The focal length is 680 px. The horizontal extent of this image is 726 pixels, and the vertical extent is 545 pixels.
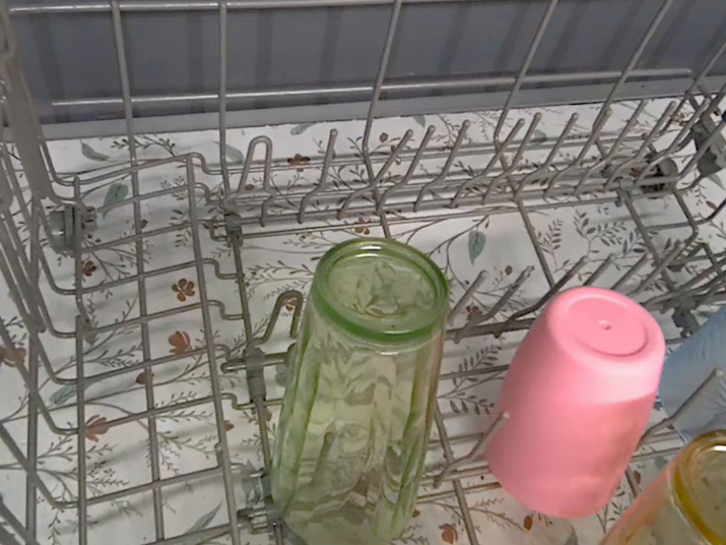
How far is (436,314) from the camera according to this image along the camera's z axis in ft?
0.961

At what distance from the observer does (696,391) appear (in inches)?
16.17

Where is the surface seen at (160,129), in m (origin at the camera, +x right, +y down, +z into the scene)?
(-0.168, -0.110, 0.555)

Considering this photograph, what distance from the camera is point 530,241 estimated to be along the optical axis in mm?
558

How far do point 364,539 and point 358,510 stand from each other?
0.026 metres

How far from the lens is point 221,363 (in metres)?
0.446

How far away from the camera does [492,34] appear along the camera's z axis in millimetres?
621

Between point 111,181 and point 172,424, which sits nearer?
point 172,424

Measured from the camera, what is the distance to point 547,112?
64.8cm

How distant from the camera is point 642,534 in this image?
297 mm

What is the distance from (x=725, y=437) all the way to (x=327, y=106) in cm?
41.2

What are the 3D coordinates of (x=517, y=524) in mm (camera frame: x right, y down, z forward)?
(96, 148, 436)

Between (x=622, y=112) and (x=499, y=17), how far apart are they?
155 mm

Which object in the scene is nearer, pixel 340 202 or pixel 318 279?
pixel 318 279

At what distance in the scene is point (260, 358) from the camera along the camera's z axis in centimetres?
43.9

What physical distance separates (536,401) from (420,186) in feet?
0.825

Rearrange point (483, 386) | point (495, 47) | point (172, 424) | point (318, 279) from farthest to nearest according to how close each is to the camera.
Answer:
1. point (495, 47)
2. point (483, 386)
3. point (172, 424)
4. point (318, 279)

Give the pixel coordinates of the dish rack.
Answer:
(382, 12)
